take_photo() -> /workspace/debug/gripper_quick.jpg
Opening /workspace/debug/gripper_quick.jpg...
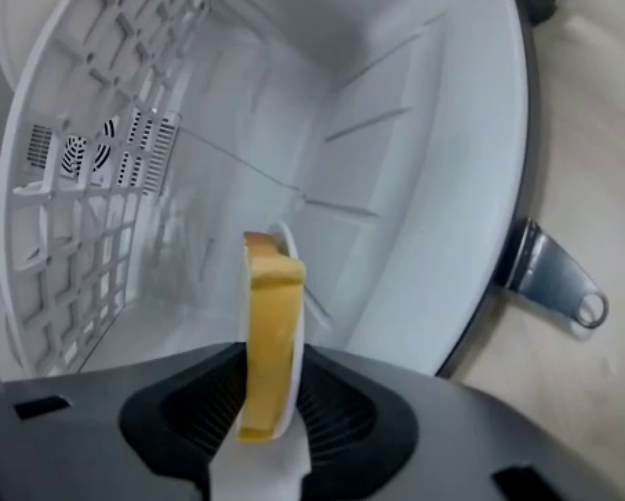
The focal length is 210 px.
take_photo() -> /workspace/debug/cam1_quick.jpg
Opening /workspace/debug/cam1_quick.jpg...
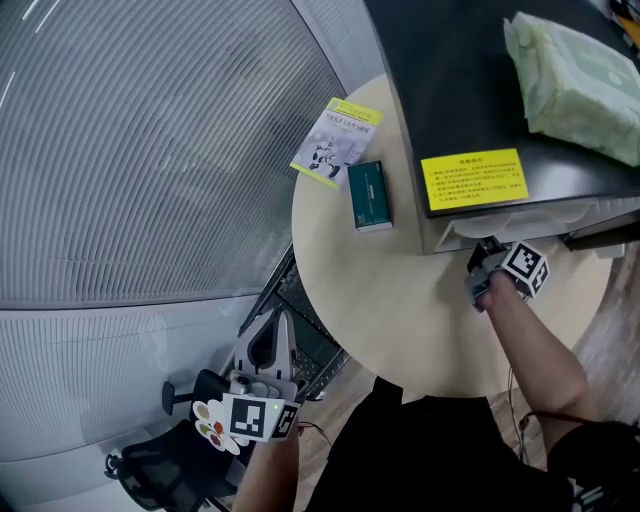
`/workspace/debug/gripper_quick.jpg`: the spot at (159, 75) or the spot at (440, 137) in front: the spot at (440, 137)
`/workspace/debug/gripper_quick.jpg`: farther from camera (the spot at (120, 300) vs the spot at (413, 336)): the spot at (120, 300)
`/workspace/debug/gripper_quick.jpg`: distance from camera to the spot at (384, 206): 10.8 cm
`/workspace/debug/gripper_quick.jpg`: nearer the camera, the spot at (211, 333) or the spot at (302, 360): the spot at (302, 360)
